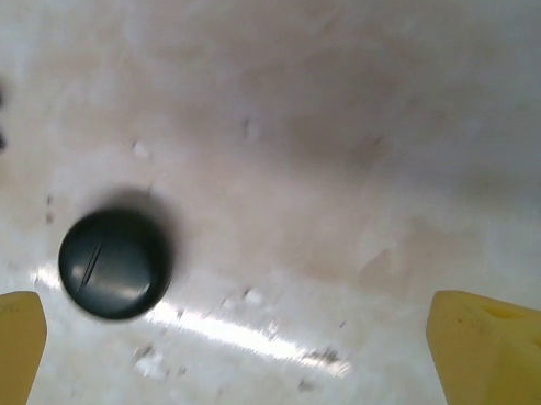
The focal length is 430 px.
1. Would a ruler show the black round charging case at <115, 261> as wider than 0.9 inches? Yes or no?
yes
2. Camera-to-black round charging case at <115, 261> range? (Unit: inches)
Around 7.1 inches.
